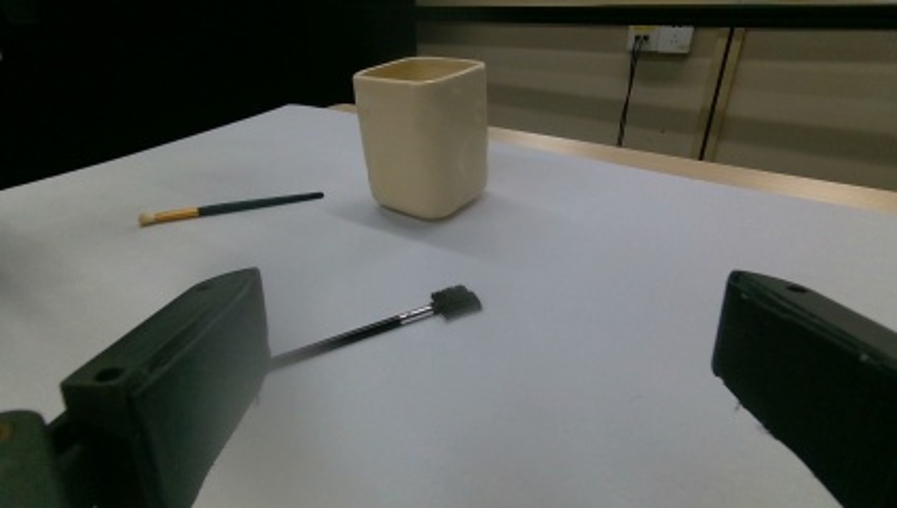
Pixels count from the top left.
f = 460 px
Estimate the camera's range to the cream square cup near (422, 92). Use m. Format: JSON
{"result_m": 0.311}
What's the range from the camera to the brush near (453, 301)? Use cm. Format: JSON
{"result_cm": 28.2}
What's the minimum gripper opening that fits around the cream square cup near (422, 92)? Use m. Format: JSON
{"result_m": 0.099}
